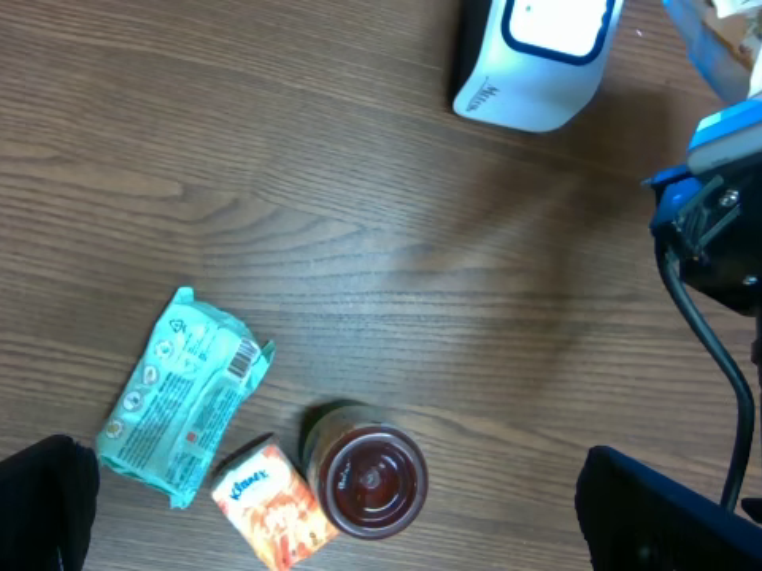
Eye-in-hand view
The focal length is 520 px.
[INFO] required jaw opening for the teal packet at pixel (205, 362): 7.0 cm
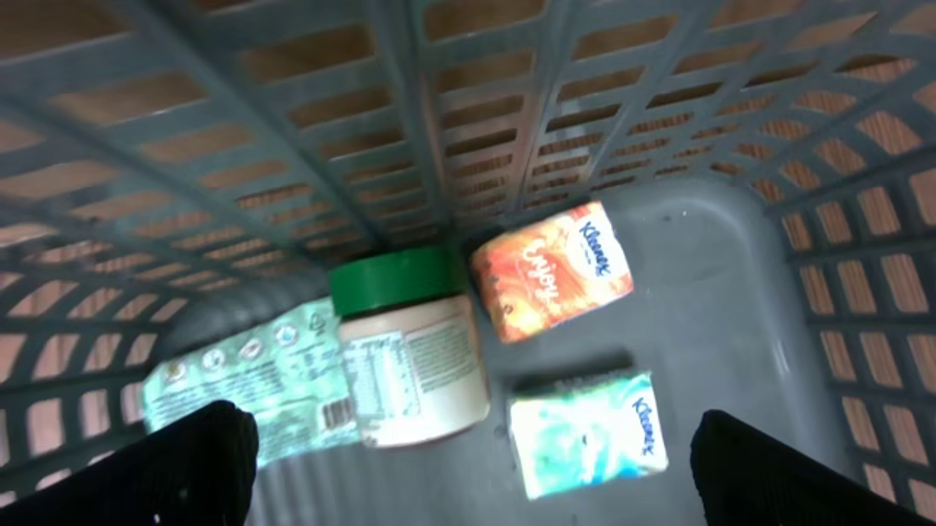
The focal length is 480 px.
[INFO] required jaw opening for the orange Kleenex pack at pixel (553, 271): 5.3 cm
